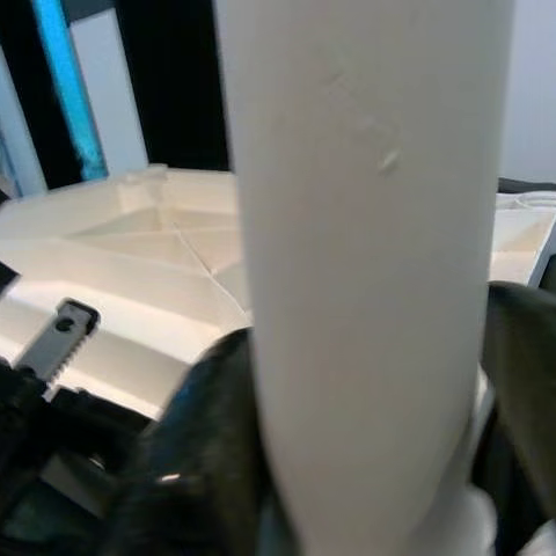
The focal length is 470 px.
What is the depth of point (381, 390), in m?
0.062
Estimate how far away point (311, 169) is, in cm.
5.5
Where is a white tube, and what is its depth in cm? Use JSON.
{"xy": [366, 103], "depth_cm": 5.2}
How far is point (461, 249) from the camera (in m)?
0.060
